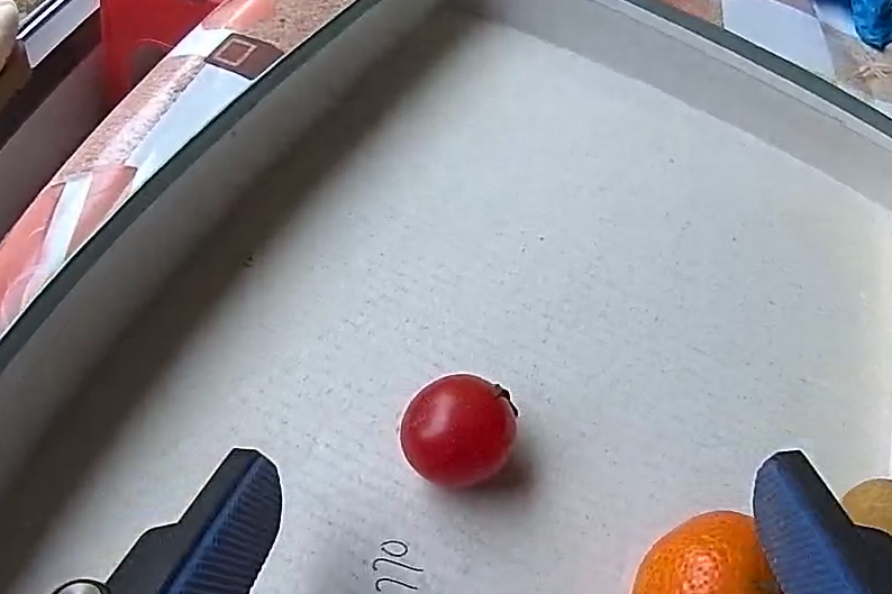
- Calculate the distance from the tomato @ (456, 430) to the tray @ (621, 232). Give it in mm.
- 97 mm
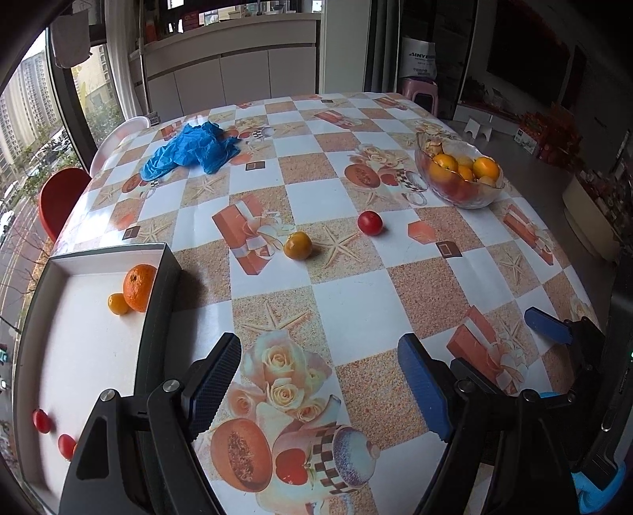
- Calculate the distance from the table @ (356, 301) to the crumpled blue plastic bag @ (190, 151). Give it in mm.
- 283 mm
